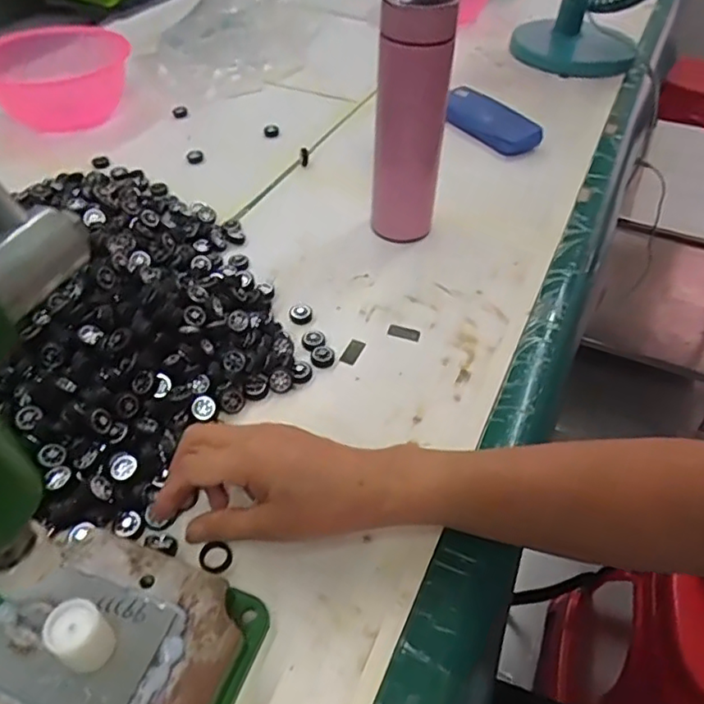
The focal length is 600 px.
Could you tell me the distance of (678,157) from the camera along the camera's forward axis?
1.295 meters

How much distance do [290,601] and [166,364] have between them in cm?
19.2

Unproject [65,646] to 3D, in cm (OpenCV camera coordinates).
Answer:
(-13.4, 13.7, 27.8)

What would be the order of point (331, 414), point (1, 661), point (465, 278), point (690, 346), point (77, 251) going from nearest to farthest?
point (77, 251) < point (1, 661) < point (331, 414) < point (465, 278) < point (690, 346)

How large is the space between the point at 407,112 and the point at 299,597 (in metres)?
0.405

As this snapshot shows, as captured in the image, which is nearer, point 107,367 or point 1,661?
point 1,661

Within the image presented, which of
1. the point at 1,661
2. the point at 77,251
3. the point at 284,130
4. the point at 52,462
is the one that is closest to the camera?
the point at 77,251

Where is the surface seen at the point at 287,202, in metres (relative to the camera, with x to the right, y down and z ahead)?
(-0.071, -0.165, 0.657)

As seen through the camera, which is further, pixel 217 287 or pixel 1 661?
pixel 217 287

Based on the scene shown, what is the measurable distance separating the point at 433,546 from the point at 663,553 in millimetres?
133

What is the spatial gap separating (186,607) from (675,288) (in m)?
1.445

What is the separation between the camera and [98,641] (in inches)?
11.83

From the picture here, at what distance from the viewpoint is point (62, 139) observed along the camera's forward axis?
0.761 metres

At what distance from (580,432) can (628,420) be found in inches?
4.97

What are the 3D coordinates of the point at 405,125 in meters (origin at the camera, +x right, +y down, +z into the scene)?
(0.048, -0.204, 0.536)

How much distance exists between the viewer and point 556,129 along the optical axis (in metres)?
0.781

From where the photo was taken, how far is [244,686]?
1.081ft

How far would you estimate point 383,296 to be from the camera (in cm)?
54.9

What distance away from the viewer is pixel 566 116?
32.37 inches

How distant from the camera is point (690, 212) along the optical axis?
3.808 ft

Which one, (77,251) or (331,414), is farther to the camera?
(331,414)

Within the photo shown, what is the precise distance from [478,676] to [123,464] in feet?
0.837

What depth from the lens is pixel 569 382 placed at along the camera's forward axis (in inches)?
60.52
